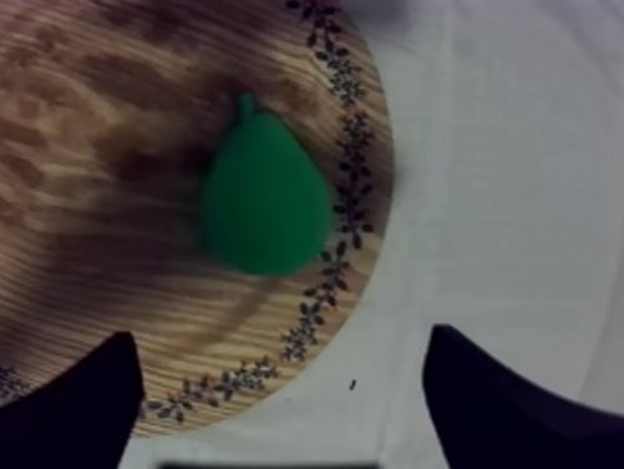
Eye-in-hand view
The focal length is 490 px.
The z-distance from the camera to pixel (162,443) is 27.9 centimeters.
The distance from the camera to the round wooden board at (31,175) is 22.3 centimeters.
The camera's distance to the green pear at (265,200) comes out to 20.8 centimeters.
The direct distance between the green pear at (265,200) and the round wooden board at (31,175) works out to 12.9 centimeters.
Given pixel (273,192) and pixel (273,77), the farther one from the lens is pixel (273,77).
